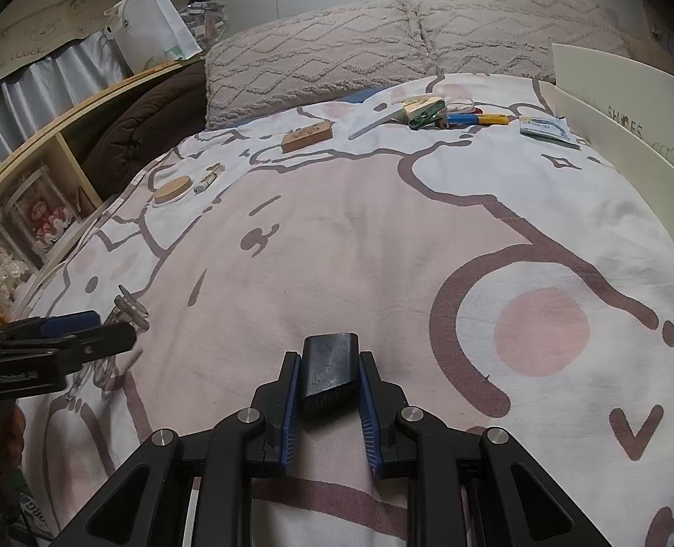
Q: dist the surface at (460, 323) to the bedspread near (372, 247)?
A: 6.9 centimetres
Q: In terms of distance to the camera, which is greater: the bedspread near (372, 247) or the surface at (291, 363)?
A: The bedspread near (372, 247)
Q: Of the surface at (246, 157) and the surface at (242, 388), which has the smaller depth?
A: The surface at (242, 388)
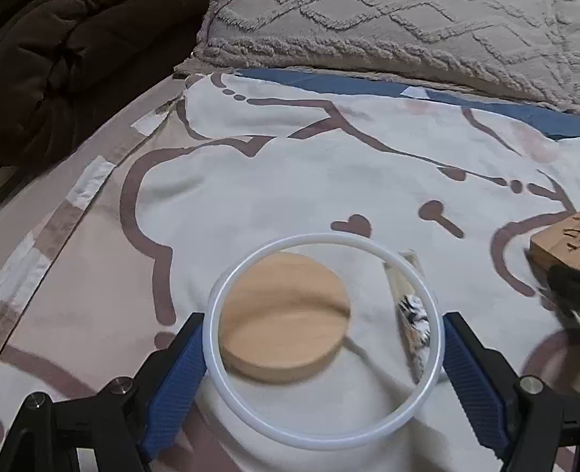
Q: dist the beige textured pillow near (434, 15) to the brown duvet near (72, 37)?
A: 49.6 centimetres
Q: In terms of distance to the camera, which is greater: the round wooden lid near (284, 316) or the beige textured pillow near (434, 15)?
A: The beige textured pillow
Q: Of the surface at (350, 318) and the brown duvet near (72, 37), which has the smaller depth?
A: The surface at (350, 318)
